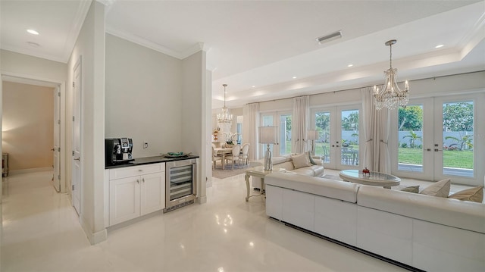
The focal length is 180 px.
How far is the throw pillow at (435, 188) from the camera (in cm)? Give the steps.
Edge pixels: (419, 192), (449, 195)
Real size: about 30.7 cm
Apparent size = sqrt((449 - 419)^2 + (195 - 192)^2) = 30 px
Depth = focal length * real size / apparent size = 180 * 30.7 / 30 = 184.2 cm
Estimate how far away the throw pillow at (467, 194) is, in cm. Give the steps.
Edge pixels: (448, 196), (483, 196)
Real size: about 32.9 cm
Apparent size = 483 - 448 = 35 px
Depth = focal length * real size / apparent size = 180 * 32.9 / 35 = 169.2 cm
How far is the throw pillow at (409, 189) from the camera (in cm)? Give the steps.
Edge pixels: (400, 189), (419, 190)
Real size: about 22.4 cm
Apparent size = sqrt((419 - 400)^2 + (190 - 189)^2) = 19 px
Depth = focal length * real size / apparent size = 180 * 22.4 / 19 = 212.2 cm
